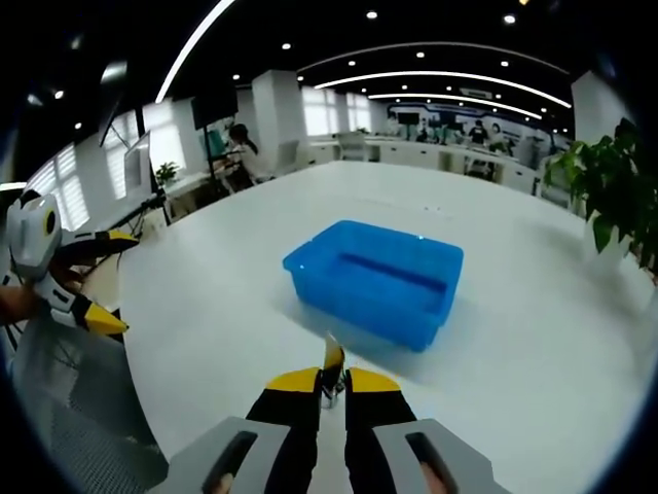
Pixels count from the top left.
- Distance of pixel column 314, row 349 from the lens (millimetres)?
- 194 millimetres
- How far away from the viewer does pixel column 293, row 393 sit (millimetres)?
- 74 millimetres
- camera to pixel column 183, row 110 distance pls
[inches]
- 102.2 inches
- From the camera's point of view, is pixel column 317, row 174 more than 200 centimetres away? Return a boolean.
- False
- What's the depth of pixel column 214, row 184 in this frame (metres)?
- 1.661 metres
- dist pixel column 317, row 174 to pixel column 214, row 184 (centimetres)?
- 132.2 centimetres
